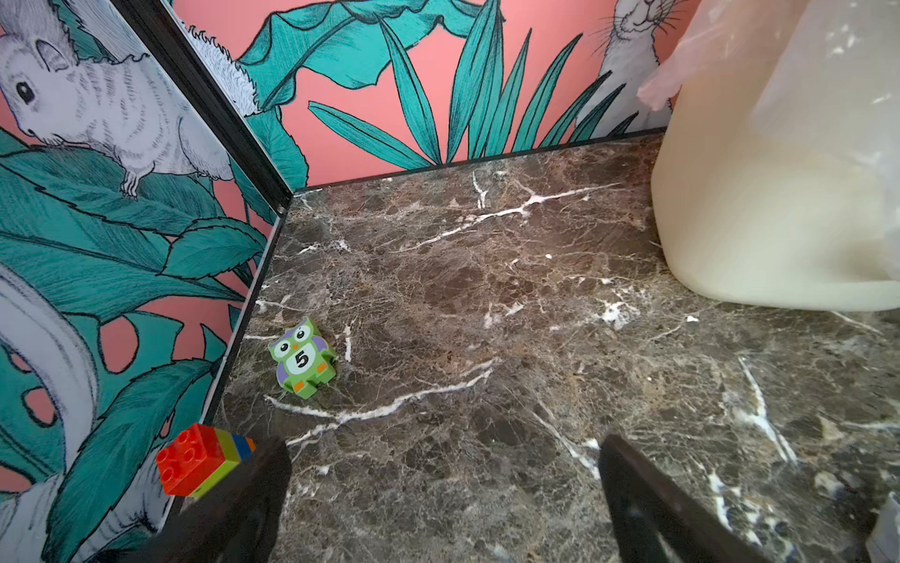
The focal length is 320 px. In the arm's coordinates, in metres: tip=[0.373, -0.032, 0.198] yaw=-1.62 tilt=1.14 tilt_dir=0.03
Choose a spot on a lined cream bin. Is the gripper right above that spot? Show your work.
Lined cream bin: at (770, 209)
Spot straight below the gripper: (480, 506)
Gap right in the image ≈ 0.211 m
Gap up in the image ≈ 0.139 m
Image right, in the arm's axes = (cos(yaw), sin(yaw)) = (cos(-1.62), sin(-1.62)) = (-0.049, -0.999)
Image up, in the arm's axes = (-sin(yaw), cos(yaw)) = (0.999, -0.049)
Move = gap right × image right + gap up × image up = 0.211 × (-0.049, -0.999) + 0.139 × (0.999, -0.049) = (0.129, -0.218) m
Target = tip + move = (0.373, -0.032) + (0.129, -0.218) = (0.502, -0.250) m
Length of the move = √(0.129² + (-0.218)²) = 0.253 m
Lined up (within 0.02 m)? 0.253 ≥ 0.02, so no
